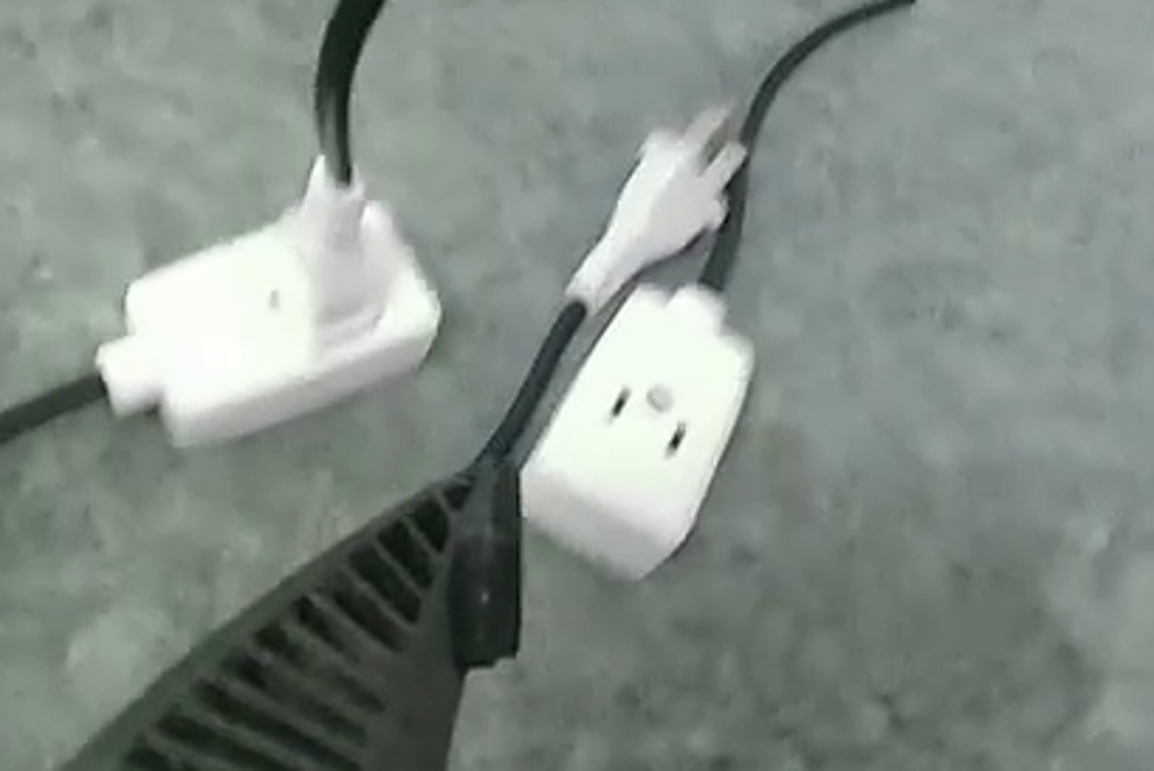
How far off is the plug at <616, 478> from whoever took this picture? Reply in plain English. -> Maybe 8.9 inches.
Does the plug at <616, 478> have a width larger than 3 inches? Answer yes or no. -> No.
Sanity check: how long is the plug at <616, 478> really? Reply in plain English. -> That's around 2.3 inches.
